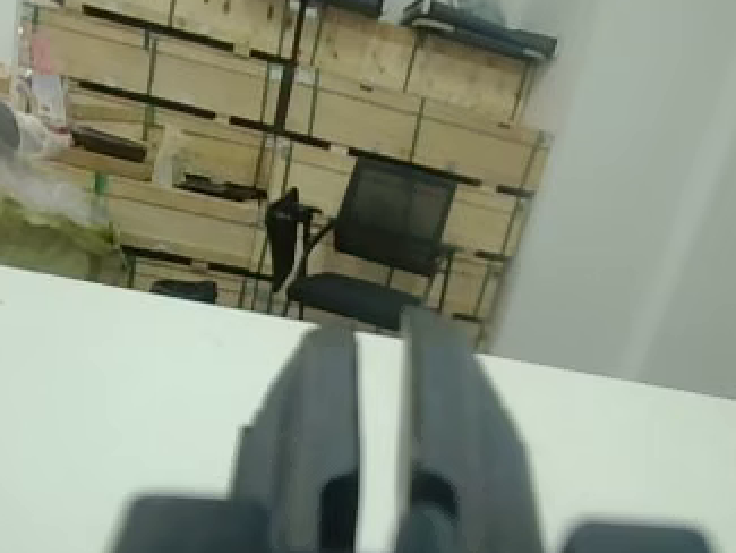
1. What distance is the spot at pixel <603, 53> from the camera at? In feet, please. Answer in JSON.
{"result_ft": 7.7}
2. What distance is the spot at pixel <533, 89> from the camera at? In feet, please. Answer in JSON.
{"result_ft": 8.8}
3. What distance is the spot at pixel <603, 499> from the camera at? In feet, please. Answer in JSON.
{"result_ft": 1.2}
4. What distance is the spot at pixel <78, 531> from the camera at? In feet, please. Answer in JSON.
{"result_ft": 0.8}
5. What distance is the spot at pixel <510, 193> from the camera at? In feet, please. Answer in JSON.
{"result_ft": 8.5}
